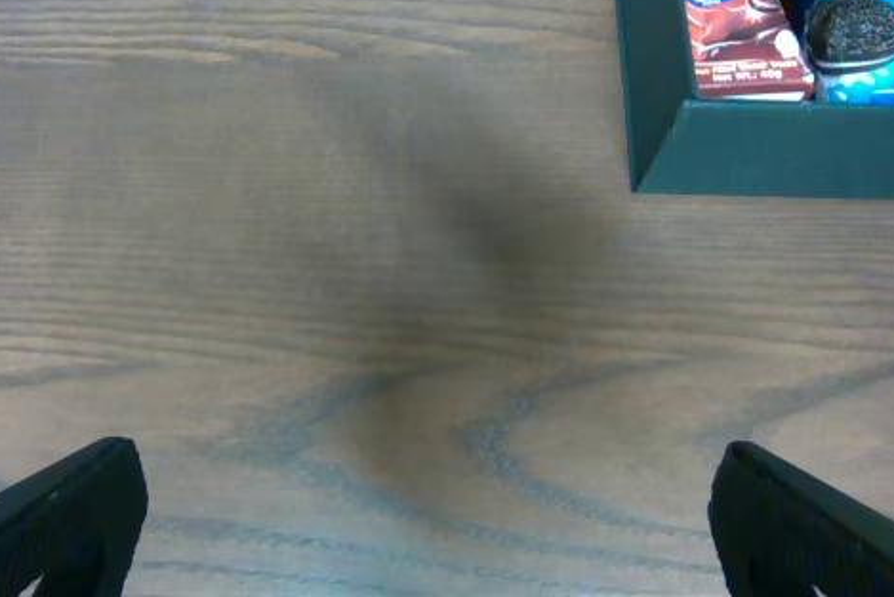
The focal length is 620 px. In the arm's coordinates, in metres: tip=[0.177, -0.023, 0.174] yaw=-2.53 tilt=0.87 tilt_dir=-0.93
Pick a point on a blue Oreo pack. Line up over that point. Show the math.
Blue Oreo pack: at (851, 8)
Going straight down, the gripper lands at: (435, 506)
Offset right in the picture ≈ 0.185 m
Offset up in the picture ≈ 0.201 m
Picture right, in the arm's axes = (cos(yaw), sin(yaw)) = (cos(-2.53), sin(-2.53)) = (-0.819, -0.574)
Picture up, in the arm's axes = (-sin(yaw), cos(yaw)) = (0.574, -0.819)
Move = offset right · picture right + offset up · picture up = 0.185 · (-0.819, -0.574) + 0.201 · (0.574, -0.819) = (-0.036, -0.271) m
Goal = tip + move = (0.177, -0.023) + (-0.036, -0.271) = (0.141, -0.294) m
Distance to move = √((-0.036)² + (-0.271)²) = 0.273 m
Lined up before moving (within 0.02 m)? 0.273 ≥ 0.02, so no
